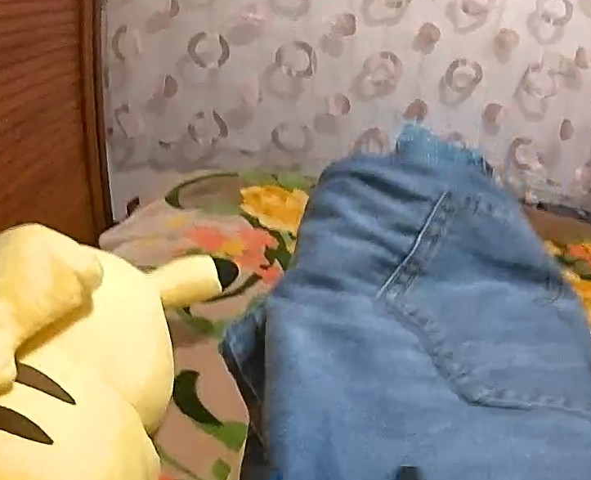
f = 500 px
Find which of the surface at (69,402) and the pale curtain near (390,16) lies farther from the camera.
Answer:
the pale curtain near (390,16)
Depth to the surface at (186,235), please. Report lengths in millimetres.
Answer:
970mm
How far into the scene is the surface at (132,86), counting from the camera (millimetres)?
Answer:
1881mm
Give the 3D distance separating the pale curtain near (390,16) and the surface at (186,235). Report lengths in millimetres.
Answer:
1263mm
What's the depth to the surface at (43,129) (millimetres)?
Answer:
802mm
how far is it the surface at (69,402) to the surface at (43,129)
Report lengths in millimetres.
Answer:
601mm
